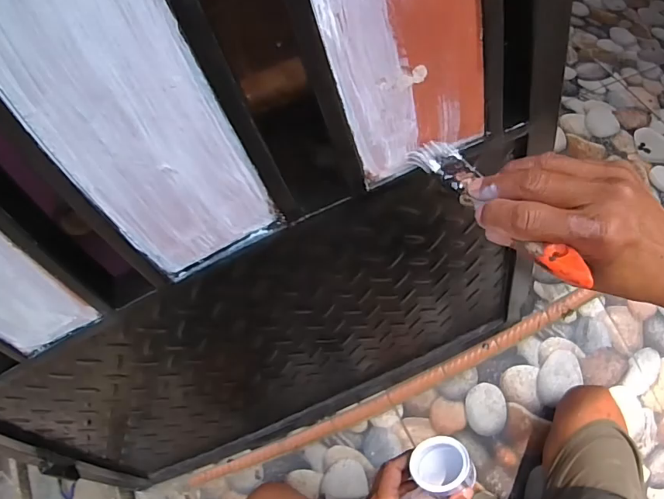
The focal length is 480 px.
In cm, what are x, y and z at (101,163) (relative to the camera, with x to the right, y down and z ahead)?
(-13.8, -4.8, 25.5)

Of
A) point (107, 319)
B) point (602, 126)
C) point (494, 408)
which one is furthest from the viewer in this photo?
point (602, 126)

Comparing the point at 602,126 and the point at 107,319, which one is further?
the point at 602,126

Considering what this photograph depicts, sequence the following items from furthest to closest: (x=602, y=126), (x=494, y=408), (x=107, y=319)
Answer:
(x=602, y=126), (x=494, y=408), (x=107, y=319)

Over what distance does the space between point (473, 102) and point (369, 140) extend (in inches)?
3.12

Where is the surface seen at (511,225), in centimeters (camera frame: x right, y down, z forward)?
(8.8, -1.2, 22.4)

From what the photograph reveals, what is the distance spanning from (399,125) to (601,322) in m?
0.608

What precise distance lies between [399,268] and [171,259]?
224 mm

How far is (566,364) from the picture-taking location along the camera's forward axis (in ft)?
2.302

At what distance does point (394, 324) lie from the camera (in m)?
0.569

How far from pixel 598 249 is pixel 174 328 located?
34.7 cm

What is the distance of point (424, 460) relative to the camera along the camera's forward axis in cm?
44.4

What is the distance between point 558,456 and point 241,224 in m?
0.518

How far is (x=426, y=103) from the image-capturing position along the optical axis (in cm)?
30.6

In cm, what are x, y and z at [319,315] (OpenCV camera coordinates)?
(-1.4, 6.6, 48.0)

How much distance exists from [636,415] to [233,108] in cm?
76.6

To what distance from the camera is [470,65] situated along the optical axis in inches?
11.27

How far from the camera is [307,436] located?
74.0 cm

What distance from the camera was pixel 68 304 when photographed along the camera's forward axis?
1.099ft

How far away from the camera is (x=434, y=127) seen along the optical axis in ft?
1.069

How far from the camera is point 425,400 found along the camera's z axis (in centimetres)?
73.7
